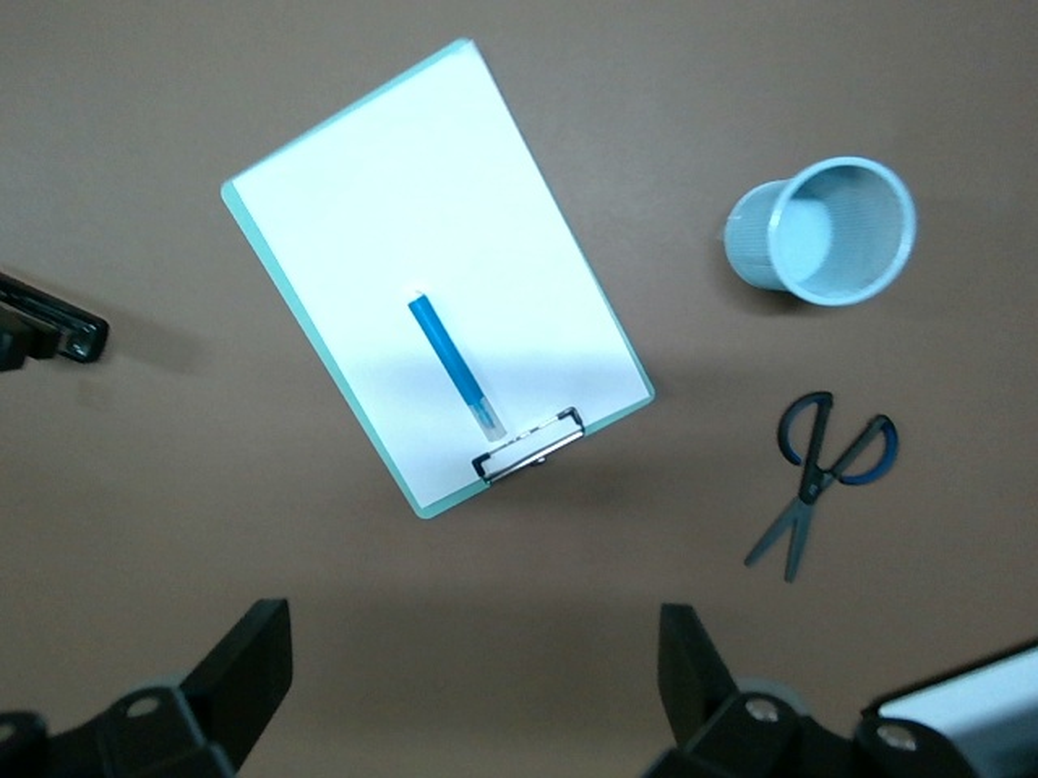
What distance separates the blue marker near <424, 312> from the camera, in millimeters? 482
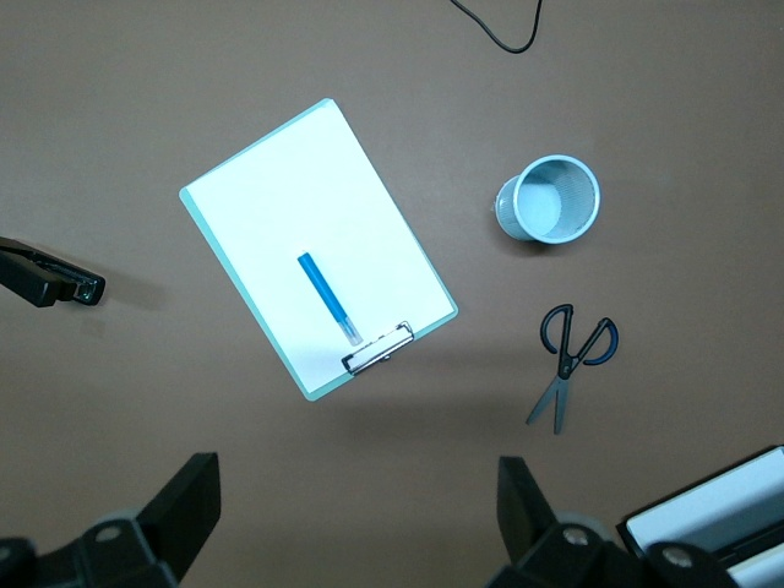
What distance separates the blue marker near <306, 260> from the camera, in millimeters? 574
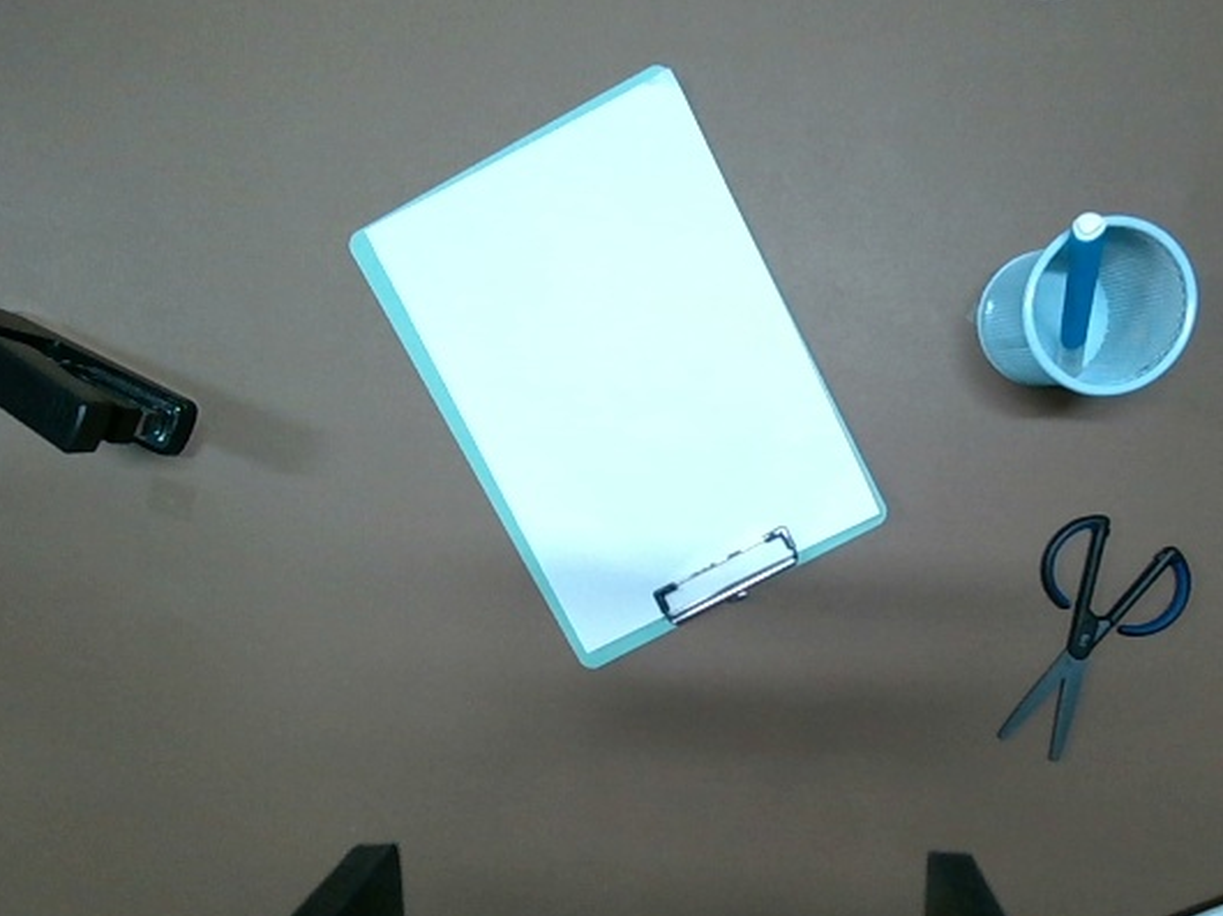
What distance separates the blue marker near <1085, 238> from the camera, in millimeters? 427
